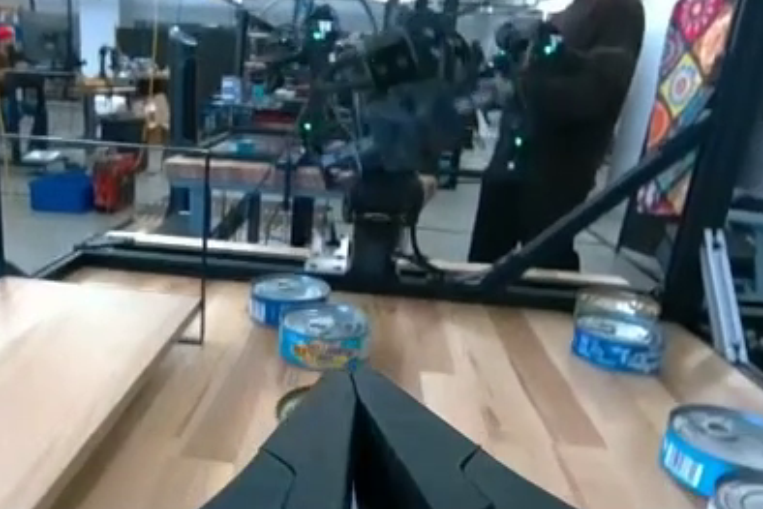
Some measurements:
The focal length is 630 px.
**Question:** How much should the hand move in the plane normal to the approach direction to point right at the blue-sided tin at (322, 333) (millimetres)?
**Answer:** 10 mm to the right / 165 mm down

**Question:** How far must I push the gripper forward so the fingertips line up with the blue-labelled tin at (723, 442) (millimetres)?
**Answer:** 260 mm

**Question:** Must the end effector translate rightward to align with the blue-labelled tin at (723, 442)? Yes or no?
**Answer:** yes

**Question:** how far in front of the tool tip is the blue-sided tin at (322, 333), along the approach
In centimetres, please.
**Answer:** 40.7 cm

